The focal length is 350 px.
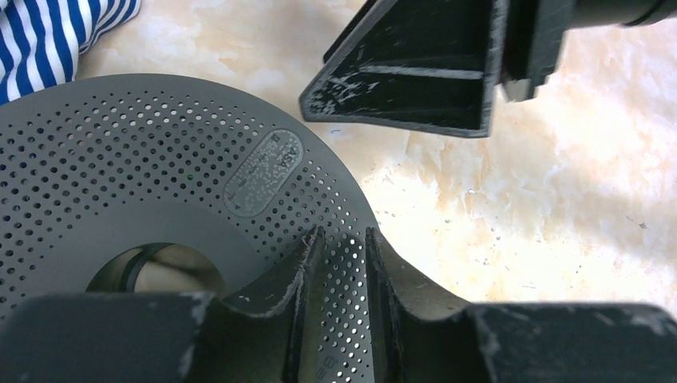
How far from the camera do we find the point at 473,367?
0.128 ft

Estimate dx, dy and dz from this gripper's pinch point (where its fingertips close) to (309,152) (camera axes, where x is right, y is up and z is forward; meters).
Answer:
(-0.016, 0.037, 0.009)

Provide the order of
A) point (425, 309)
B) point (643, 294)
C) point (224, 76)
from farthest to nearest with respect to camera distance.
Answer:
1. point (643, 294)
2. point (224, 76)
3. point (425, 309)

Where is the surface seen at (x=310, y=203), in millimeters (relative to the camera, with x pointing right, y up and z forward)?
(-15, -6, 155)

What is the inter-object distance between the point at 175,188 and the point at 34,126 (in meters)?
0.057

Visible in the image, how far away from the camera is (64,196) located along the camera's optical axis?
133 millimetres

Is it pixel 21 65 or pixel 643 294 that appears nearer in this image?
pixel 21 65

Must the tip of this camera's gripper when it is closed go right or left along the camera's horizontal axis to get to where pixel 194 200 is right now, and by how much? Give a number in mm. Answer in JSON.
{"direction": "left", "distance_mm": 63}

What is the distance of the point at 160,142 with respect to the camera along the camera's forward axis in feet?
0.478

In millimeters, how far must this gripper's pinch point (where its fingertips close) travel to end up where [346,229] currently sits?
9

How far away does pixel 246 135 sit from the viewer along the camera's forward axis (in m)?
0.153

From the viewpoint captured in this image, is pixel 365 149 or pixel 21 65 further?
pixel 365 149

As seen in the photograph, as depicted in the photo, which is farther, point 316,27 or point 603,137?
point 603,137

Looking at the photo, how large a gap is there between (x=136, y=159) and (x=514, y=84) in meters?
0.153

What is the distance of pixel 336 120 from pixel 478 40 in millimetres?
65

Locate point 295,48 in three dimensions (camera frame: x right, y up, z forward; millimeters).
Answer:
(-33, 98, 235)

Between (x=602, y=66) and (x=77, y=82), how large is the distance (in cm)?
37.9

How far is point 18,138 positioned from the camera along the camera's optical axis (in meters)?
0.132

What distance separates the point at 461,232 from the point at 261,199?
15.6 cm

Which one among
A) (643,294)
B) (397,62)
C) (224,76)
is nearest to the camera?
(397,62)

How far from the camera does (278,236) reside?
5.93 inches

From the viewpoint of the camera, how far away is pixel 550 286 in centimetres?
25.8

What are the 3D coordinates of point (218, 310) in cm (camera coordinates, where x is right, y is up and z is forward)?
(-1.4, -1.4, 3.9)

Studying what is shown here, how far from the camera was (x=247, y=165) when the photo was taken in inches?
5.96

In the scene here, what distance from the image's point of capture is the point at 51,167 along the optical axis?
0.133 meters

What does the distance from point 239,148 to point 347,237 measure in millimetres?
63

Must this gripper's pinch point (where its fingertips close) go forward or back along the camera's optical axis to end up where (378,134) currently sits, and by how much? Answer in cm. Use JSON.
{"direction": "forward", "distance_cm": 9.2}
